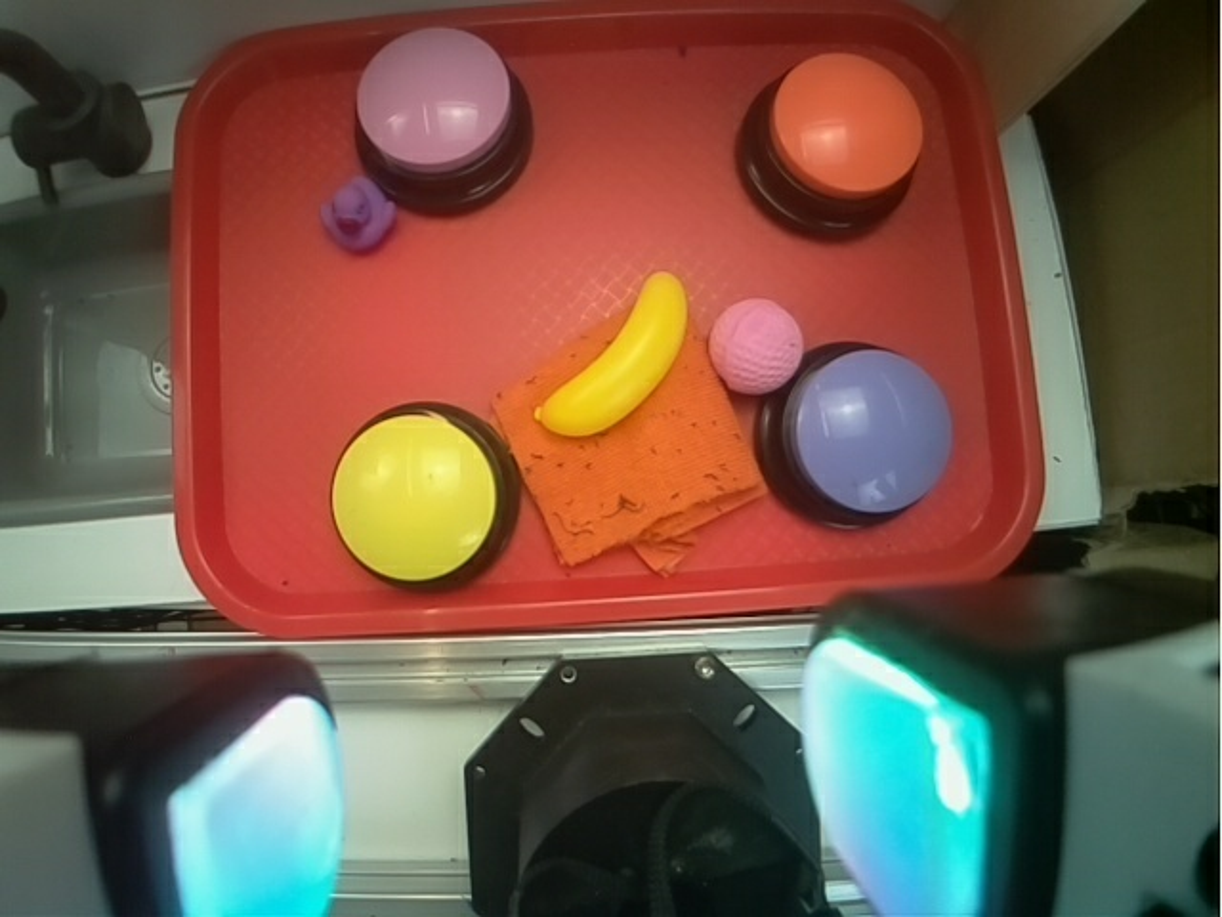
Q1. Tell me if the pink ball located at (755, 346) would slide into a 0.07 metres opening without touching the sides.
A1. Yes.

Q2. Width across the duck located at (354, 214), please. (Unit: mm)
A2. 33

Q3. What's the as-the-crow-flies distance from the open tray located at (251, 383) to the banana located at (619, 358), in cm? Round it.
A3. 18

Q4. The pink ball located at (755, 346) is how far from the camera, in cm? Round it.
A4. 27

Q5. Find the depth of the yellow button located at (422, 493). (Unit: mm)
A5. 261

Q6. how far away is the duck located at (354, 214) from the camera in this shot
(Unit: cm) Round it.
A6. 29

